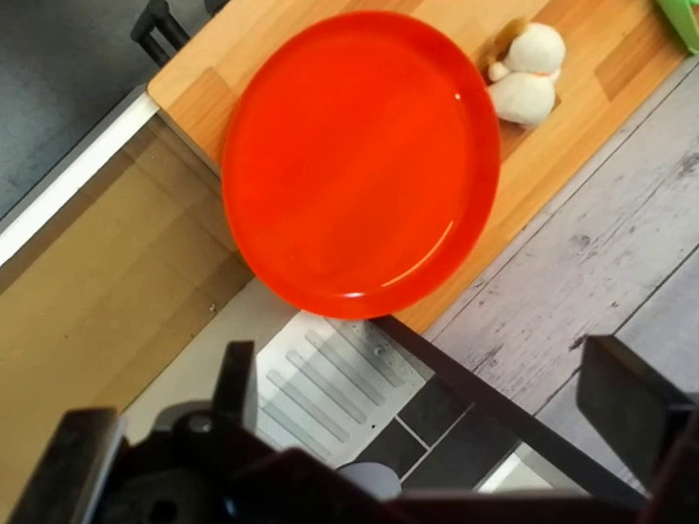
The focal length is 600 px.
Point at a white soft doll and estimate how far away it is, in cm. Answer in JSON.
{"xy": [524, 76], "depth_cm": 36.6}
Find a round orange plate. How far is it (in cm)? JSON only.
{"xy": [361, 161], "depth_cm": 37.2}
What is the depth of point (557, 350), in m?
0.35
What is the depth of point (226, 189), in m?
0.34
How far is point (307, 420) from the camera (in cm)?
41.9
